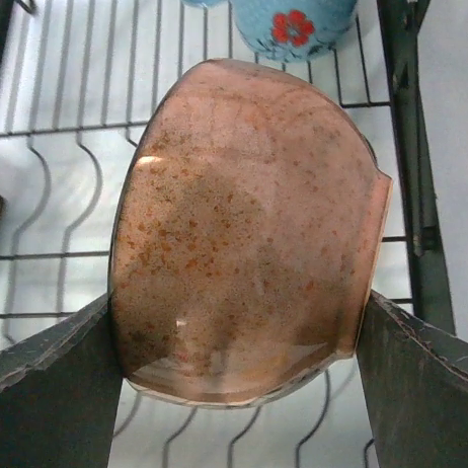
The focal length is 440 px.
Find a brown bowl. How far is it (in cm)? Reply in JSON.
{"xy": [252, 210], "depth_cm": 10.7}
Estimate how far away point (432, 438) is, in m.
0.08
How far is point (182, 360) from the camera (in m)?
0.11
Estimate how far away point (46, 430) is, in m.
0.08
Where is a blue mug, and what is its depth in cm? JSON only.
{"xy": [291, 29], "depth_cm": 26.4}
